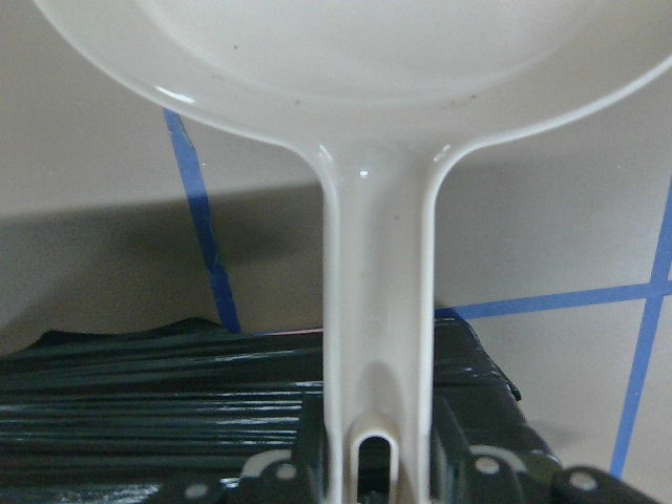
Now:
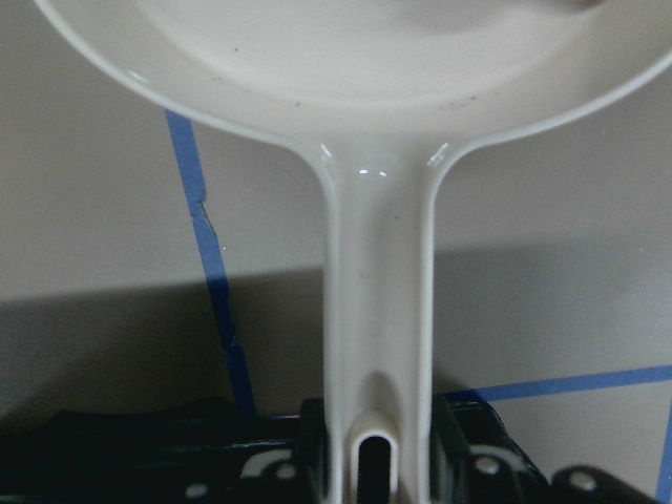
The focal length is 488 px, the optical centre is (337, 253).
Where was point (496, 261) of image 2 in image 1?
[475, 178]
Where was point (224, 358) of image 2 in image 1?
[207, 276]
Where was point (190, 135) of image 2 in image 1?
hidden
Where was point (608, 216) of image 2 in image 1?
[588, 132]
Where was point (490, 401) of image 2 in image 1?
[467, 319]
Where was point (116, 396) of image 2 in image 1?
[101, 315]
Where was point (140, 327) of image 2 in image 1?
[122, 244]
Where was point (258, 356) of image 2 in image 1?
[241, 274]
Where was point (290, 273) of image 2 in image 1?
[271, 189]
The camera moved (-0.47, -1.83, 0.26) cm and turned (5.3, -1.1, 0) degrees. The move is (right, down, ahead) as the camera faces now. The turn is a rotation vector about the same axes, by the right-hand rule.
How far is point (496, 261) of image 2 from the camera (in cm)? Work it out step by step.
In image 1: (475, 178)
Lens distortion: small
With the camera's turn undone = (475, 178) rotated by (-5.3, 1.1, 0) degrees = (484, 223)
Parallax in y = 223 - 261 = -38 px
Pixels from centre = 223 - 253 = -30 px
Depth = (focal length × move down - pixels from centre × move ahead) / parallax = (488 × (-1.83) - (-30) × 0.26) / (-38) = (-893.04 - (-7.8)) / (-38) = -885.24 / (-38) = 23.3 cm
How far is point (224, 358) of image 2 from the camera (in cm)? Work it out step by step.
In image 1: (207, 276)
Lens distortion: small
With the camera's turn undone = (207, 276) rotated by (-5.3, 1.1, 0) degrees = (216, 321)
Parallax in y = 321 - 358 = -37 px
Pixels from centre = 321 - 253 = 68 px
Depth = (focal length × move down - pixels from centre × move ahead) / parallax = (488 × (-1.83) - 68 × 0.26) / (-37) = (-893.04 - 17.68) / (-37) = -910.72 / (-37) = 24.6 cm
